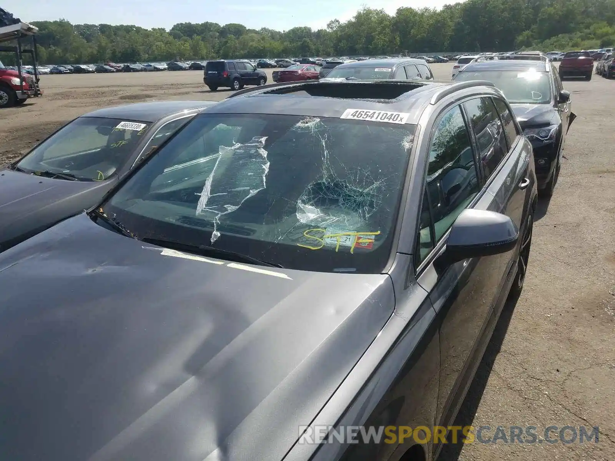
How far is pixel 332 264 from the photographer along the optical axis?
74.5 inches

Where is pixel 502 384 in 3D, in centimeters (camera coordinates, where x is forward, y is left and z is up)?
(304, -122, -96)

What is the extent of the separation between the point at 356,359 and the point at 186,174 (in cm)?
160

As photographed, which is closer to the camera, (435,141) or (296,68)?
(435,141)

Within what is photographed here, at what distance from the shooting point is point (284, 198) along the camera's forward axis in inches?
88.1

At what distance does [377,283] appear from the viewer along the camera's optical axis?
1.75 m

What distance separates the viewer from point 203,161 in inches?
106

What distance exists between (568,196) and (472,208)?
16.5 feet

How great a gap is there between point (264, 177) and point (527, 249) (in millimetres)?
2784

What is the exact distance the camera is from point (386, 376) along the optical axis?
1.49 m

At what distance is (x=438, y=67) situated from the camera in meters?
54.5

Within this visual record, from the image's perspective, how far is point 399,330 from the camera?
1.64 m

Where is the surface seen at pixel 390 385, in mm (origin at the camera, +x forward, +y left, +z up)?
(1494, -255, -475)

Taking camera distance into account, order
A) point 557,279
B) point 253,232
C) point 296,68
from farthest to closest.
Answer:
point 296,68 > point 557,279 > point 253,232

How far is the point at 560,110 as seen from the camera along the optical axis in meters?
7.45

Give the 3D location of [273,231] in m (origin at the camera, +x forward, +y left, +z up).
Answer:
(2.09, 0.14, -0.01)

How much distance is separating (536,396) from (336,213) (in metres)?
1.82

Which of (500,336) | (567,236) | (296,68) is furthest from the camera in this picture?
(296,68)

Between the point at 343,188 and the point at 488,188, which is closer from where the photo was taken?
the point at 343,188

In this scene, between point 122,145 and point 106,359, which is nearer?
point 106,359

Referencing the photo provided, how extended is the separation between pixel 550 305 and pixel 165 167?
125 inches

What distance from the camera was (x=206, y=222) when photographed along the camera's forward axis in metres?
2.23

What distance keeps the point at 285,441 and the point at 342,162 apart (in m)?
1.37
